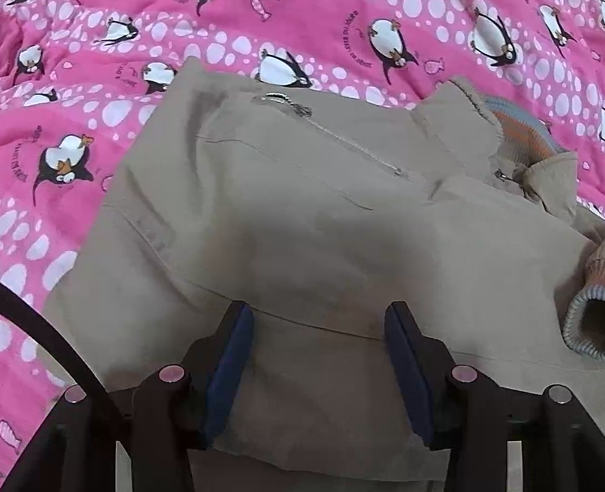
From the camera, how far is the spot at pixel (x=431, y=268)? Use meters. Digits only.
0.142
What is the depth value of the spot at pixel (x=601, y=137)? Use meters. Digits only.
0.248
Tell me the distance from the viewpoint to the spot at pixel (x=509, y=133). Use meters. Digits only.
0.246
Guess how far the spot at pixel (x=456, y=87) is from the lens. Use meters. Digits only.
0.238
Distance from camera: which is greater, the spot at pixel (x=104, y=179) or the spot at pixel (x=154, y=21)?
spot at pixel (x=154, y=21)
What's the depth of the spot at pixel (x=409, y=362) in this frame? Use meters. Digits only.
0.090
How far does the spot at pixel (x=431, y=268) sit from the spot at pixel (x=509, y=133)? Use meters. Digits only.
0.196
